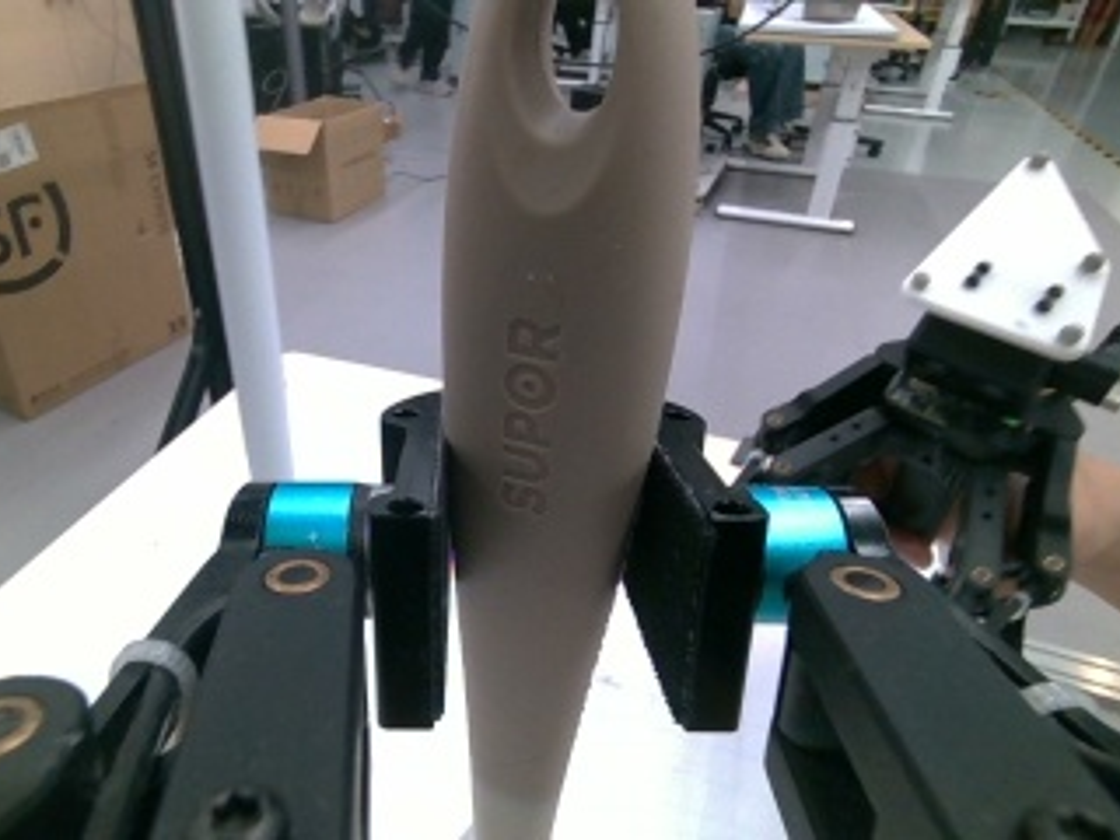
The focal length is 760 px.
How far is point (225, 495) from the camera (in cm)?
56.2
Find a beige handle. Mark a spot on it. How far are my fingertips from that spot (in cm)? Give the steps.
Where the fingertips would meet: pixel (527, 470), depth ≈ 11.4 cm
Beige handle: pixel (568, 183), depth ≈ 7.2 cm
Ahead = object depth - fingertip depth = 7.2 - 11.4 = -4.2 cm
Right of the fingertips ≈ 0.0 cm
Down from the fingertips ≈ -3.0 cm
Distance = sqrt(ahead^2 + right^2 + down^2) = sqrt((-4.2)^2 + 0.0^2 + (-3.0)^2) = 5.2 cm
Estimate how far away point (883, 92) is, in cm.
460.0
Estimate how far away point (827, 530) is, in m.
0.083
